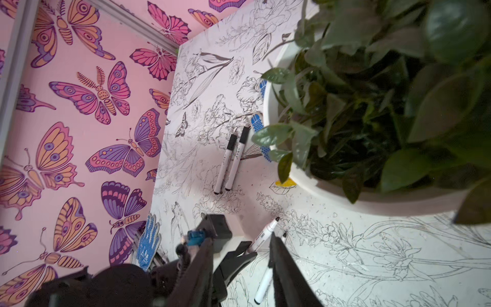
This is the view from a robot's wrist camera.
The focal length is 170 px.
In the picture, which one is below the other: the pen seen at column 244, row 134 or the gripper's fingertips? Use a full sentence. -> The gripper's fingertips appear below the pen seen at column 244, row 134 in the picture.
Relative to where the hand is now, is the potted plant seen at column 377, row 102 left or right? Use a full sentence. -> To line up with the potted plant seen at column 377, row 102, the gripper must shift right.
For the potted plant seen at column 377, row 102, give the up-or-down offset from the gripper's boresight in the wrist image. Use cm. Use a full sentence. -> The TCP, moving up or down in the tool frame to center on the potted plant seen at column 377, row 102, needs to go 6.6 centimetres up.
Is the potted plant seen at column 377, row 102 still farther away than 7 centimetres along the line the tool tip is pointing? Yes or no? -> No
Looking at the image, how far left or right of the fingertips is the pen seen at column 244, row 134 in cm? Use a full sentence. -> To line the gripper up with the pen seen at column 244, row 134, it needs to move 1.2 centimetres right.
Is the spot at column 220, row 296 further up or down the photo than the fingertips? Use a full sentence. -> In the photo, the spot at column 220, row 296 appears further down.
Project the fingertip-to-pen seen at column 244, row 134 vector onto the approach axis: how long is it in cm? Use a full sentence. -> The axial distance from the jaws to the pen seen at column 244, row 134 is 28.1 centimetres.
